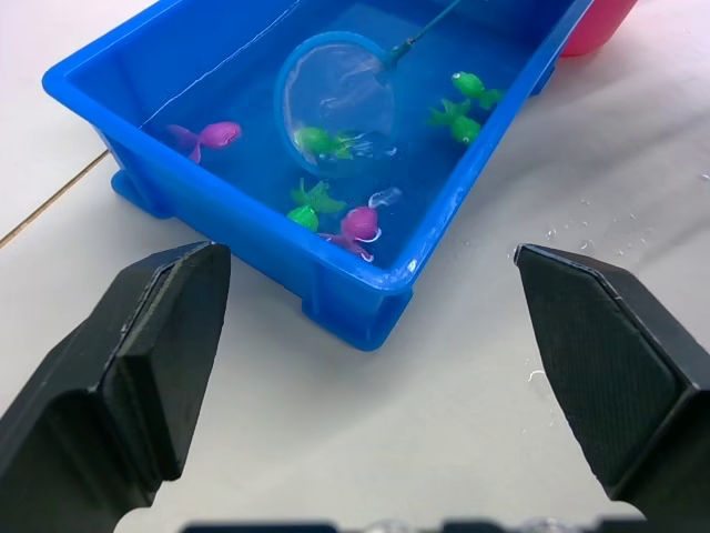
> Of pixel x=595, y=453 and pixel x=430, y=361, which has the smaller depth?
pixel x=595, y=453
> What's the depth to pixel x=691, y=177? A rough figure will do.
11 in
> I'd like the distance from the camera to pixel x=303, y=393. A rough figure will do.
8 in
> how far away is pixel x=338, y=440 from the camera in this shot
A rough figure will do.
8 in
> Which is more close to camera, pixel x=338, y=189 or pixel x=641, y=333?
pixel x=641, y=333
> Can you estimate how far pixel x=595, y=453 is from pixel x=691, y=177? A rough figure will do.
11 in
